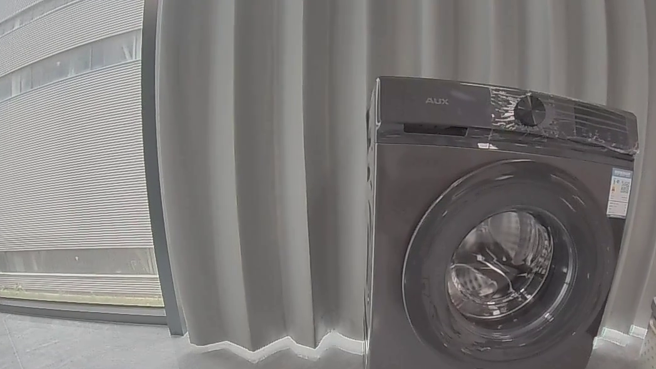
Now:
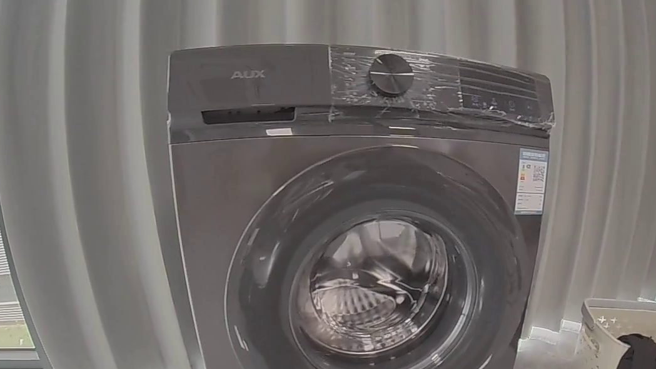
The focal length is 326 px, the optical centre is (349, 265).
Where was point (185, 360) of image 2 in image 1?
[310, 323]
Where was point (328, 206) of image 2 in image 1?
[484, 198]
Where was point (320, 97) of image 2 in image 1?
[483, 122]
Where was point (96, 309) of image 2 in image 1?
[241, 272]
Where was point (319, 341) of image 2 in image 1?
[451, 303]
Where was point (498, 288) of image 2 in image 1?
[591, 271]
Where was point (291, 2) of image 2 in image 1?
[425, 29]
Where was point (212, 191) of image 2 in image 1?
[403, 181]
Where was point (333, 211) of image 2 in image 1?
[487, 202]
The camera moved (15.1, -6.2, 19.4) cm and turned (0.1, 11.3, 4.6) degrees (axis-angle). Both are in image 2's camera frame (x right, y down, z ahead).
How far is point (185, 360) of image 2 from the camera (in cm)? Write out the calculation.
Match in image 1: (310, 323)
Lens distortion: too large to triangulate
Depth by eye: about 91.0 cm
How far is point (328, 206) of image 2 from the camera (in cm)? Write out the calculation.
Match in image 1: (484, 198)
Lens distortion: too large to triangulate
Depth by eye: about 41.9 cm
